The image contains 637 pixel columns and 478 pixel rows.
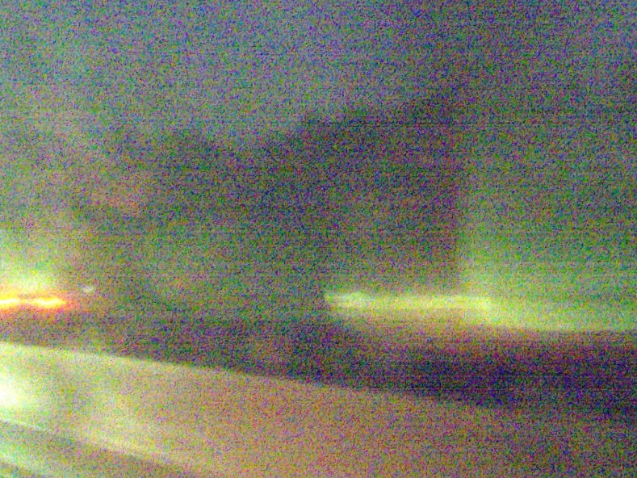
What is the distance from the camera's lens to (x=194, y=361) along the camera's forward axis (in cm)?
876

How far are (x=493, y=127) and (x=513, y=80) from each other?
1.97ft

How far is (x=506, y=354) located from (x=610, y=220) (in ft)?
87.9

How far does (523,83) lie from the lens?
175 inches

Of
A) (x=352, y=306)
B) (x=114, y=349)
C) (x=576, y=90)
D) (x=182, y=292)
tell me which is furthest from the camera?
(x=182, y=292)

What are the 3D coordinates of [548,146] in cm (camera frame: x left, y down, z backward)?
(-123, -48, -418)

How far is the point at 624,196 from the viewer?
94.7 feet

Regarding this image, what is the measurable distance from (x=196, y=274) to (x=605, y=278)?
28465mm

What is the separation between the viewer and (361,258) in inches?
1569

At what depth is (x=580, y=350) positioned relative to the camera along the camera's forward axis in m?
4.13

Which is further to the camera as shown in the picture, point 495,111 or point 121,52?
point 495,111

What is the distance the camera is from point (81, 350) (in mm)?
10584

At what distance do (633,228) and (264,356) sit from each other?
76.5 ft

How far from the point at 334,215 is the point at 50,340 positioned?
30.5 m

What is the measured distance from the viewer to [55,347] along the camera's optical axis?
1120 cm

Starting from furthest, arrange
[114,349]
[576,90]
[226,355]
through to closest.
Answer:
[114,349] → [226,355] → [576,90]

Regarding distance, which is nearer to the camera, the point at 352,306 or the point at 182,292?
the point at 352,306

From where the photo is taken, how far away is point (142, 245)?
56013 mm

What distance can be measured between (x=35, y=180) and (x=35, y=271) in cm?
3893

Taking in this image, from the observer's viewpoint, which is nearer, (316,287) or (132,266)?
(316,287)

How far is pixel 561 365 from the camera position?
408 cm

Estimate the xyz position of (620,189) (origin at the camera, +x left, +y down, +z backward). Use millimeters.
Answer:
(-11283, -1818, -28964)

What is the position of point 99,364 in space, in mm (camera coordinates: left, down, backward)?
(2592, 1477, -10178)
